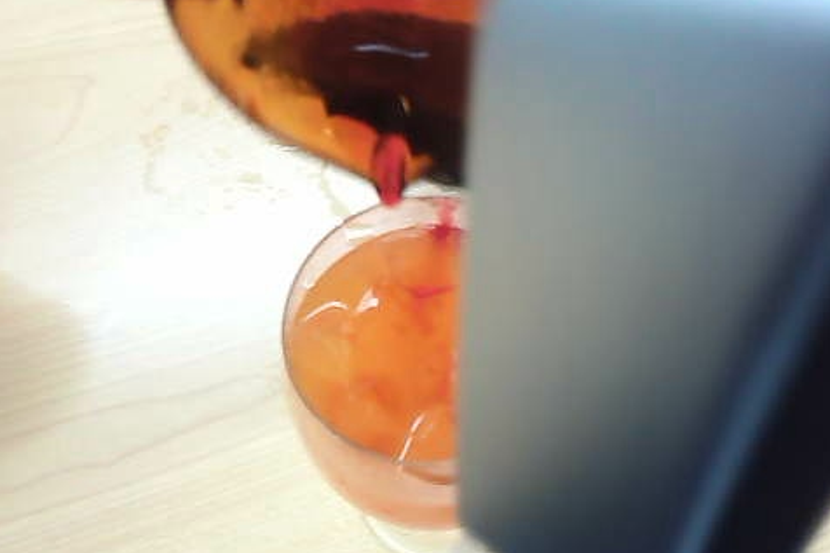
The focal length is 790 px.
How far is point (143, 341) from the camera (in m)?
0.379
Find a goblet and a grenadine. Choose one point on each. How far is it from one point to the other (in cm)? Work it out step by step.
Goblet: pixel (374, 365), depth ≈ 18.6 cm
Grenadine: pixel (393, 168), depth ≈ 12.7 cm
Offset in the image plane ≈ 3.7 cm
Depth offset = 18.6 - 12.7 = 5.9 cm
Straight-line distance = √(offset in the image plane² + depth offset²) = √(3.7² + 5.9²) = 7.0 cm
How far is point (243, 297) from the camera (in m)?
0.389
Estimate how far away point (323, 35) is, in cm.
12.0
